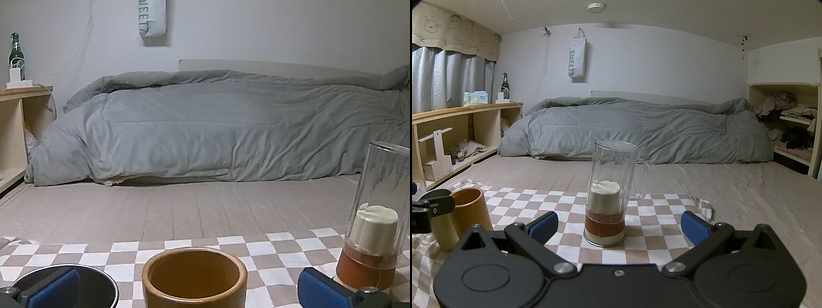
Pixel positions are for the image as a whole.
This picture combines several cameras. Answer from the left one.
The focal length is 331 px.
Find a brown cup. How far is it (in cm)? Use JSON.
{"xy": [194, 306], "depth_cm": 18.2}
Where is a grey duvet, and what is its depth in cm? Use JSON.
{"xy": [256, 126], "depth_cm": 106.7}
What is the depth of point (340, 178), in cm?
103.4
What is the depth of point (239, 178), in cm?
104.3
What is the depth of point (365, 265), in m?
0.315
